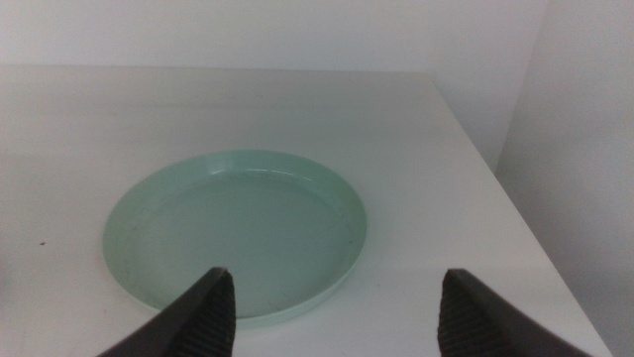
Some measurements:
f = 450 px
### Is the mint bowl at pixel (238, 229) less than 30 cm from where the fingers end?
Yes

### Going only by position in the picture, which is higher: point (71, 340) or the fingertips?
The fingertips

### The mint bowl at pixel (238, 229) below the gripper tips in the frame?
No

